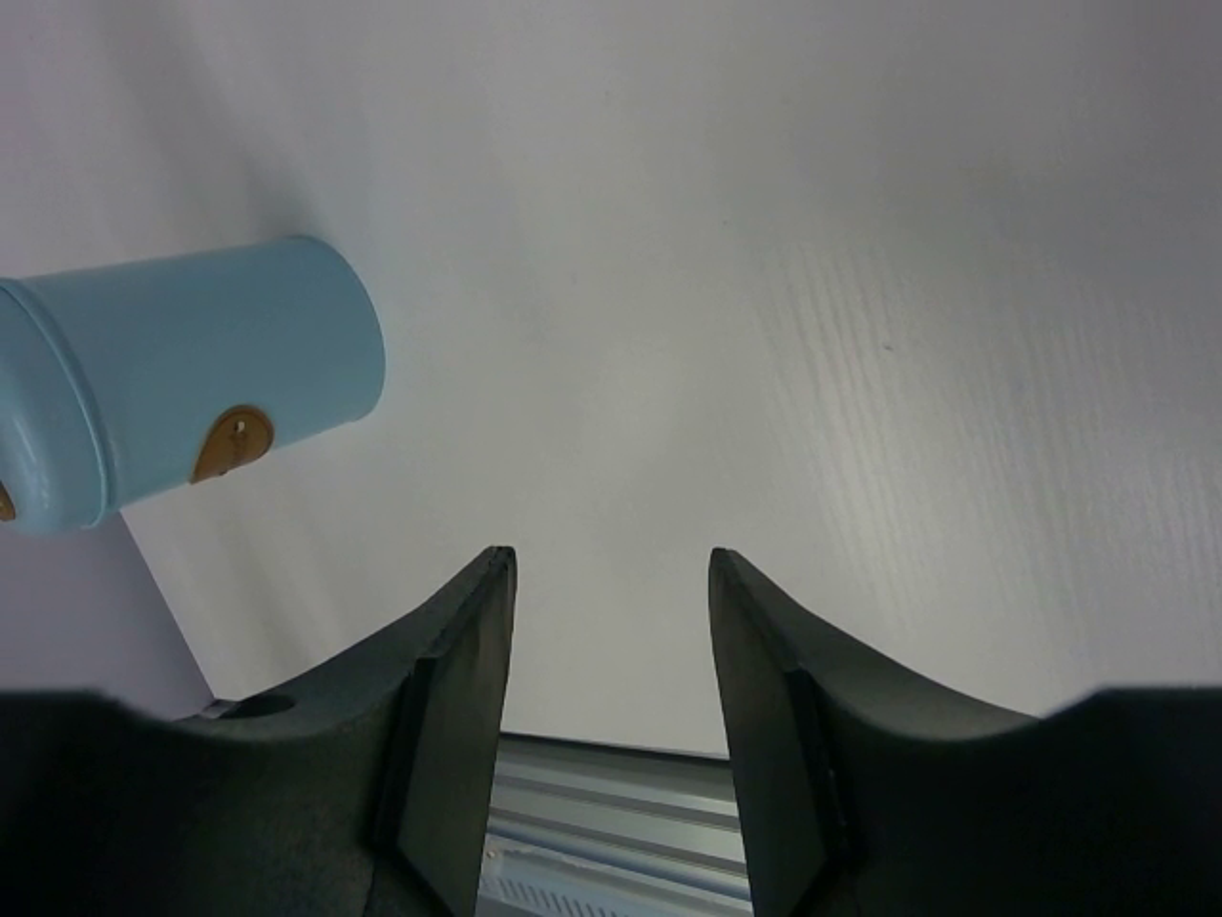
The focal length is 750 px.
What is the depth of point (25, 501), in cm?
28.9
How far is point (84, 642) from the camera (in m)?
0.716
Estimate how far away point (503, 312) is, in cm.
33.3
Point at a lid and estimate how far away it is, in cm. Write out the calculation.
Position in the image: (52, 459)
Endpoints: (54, 323), (54, 530)
Span in pixels = 530 − 323 = 207 px
True span ≈ 8.1 cm
Distance from the camera = focal length × true span ÷ span in pixels = 750 × 8.1 ÷ 207 = 29.3 cm
